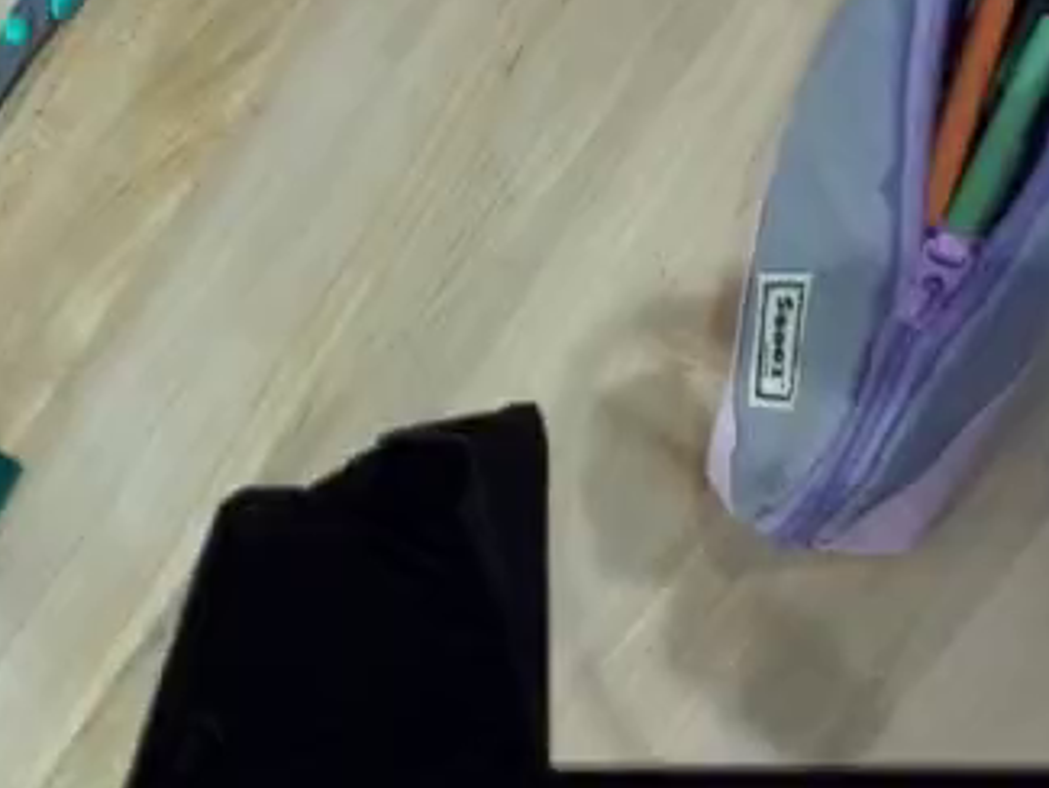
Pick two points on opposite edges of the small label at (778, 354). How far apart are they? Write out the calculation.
Actual size ~ 3.8 cm
Edge pixels: (775, 408), (783, 276)
Size in the image = sqrt((783 - 775)**2 + (408 - 276)**2) = 132 px
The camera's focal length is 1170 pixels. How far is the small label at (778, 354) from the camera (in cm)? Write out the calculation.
Depth = focal length * actual size / size in the image = 1170 * 3.8 / 132 = 33.7 cm
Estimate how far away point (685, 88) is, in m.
0.407
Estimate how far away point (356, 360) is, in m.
0.436
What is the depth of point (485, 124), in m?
0.426
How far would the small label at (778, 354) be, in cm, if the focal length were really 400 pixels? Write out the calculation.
Depth = focal length * actual size / size in the image = 400 * 3.8 / 132 = 11.5 cm
